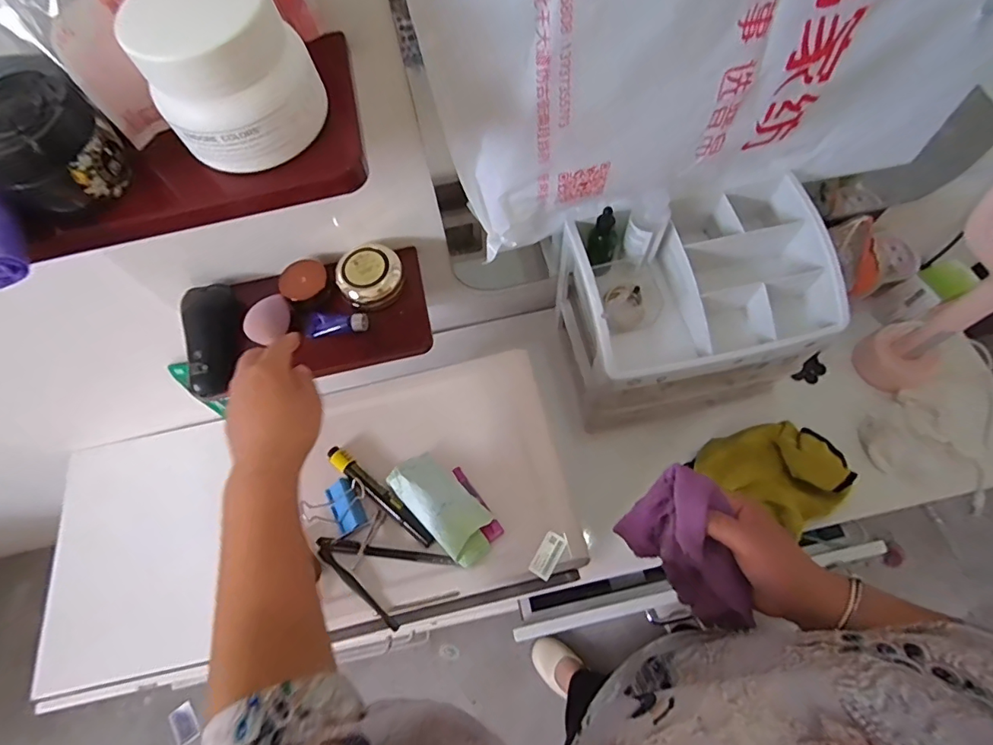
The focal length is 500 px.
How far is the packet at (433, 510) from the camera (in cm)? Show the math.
Edge pixels: (401, 463), (486, 553)
Physical size ~ 11.5 cm
Size in pixels = sqrt((486 - 401)**2 + (553 - 463)**2) = 124 px
Distance = focal length * physical size / size in pixels = 500 * 11.5 / 124 = 46.4 cm
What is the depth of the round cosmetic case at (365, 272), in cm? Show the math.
Edge pixels: (334, 276), (403, 276)
Physical size ~ 7.4 cm
Size in pixels = 403 - 334 = 69 px
Distance = focal length * physical size / size in pixels = 500 * 7.4 / 69 = 53.6 cm
